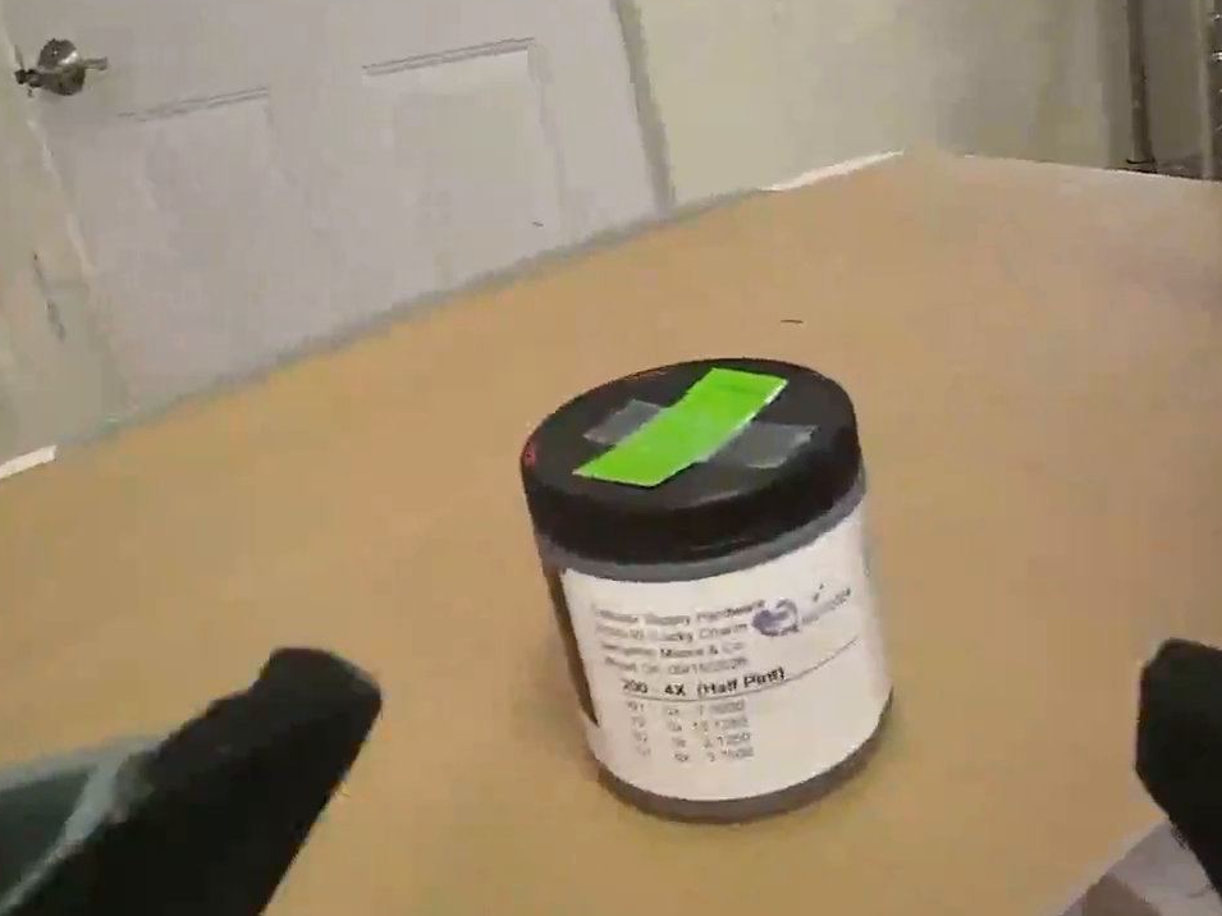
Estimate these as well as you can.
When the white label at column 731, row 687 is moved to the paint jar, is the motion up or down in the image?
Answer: up
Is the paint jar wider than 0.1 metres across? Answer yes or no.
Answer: no
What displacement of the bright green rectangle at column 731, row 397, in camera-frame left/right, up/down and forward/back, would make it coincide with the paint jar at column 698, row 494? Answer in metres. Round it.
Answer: left 0.01 metres, down 0.02 metres and back 0.04 metres
